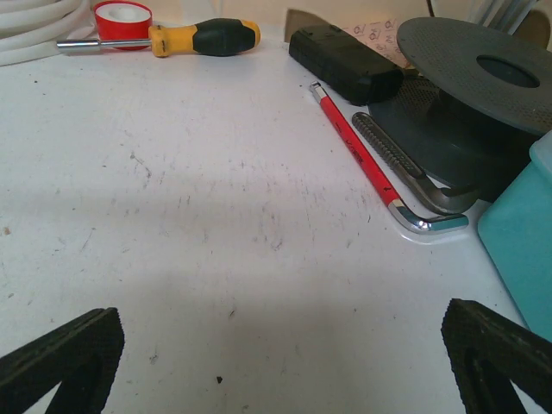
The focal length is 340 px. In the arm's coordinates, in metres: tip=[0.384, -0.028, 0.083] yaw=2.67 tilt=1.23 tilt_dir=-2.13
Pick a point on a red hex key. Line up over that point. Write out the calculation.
Red hex key: pixel (354, 141)
Going straight down, the gripper lands at: (242, 389)
Gap right in the image ~ 0.078 m
Gap up in the image ~ 0.187 m
Image right, in the arm's axes = (cos(yaw), sin(yaw)) = (cos(2.67), sin(2.67)) = (-0.891, 0.454)
Image up, in the arm's axes = (-sin(yaw), cos(yaw)) = (-0.454, -0.891)
Move = gap right * image right + gap up * image up = 0.078 * (-0.891, 0.454) + 0.187 * (-0.454, -0.891) = (-0.154, -0.131) m
Target = tip + move = (0.384, -0.028) + (-0.154, -0.131) = (0.230, -0.159) m
Length of the move = sqrt((-0.154)**2 + (-0.131)**2) = 0.202 m
Already lined up (within 0.02 m)? 0.202 >= 0.02, so no
